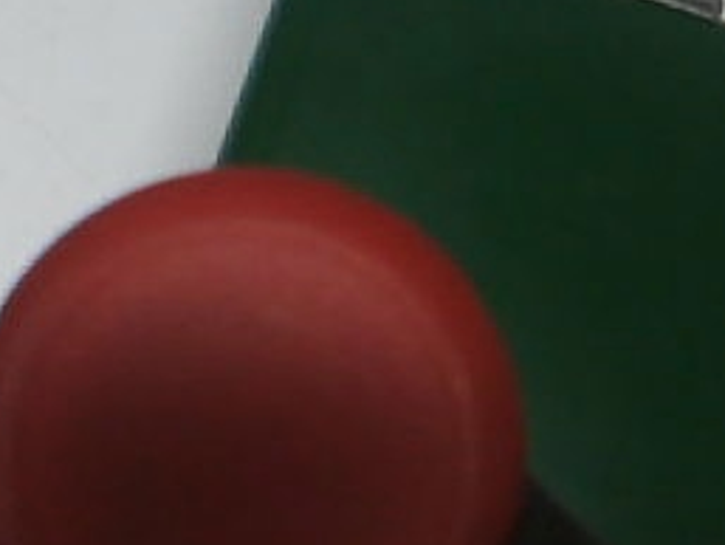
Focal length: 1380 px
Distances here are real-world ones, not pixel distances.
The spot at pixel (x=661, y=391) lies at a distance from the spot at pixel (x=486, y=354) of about 15.9cm.
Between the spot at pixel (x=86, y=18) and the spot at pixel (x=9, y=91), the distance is 2.5cm.
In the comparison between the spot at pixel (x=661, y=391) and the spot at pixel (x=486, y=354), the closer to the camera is the spot at pixel (x=486, y=354).
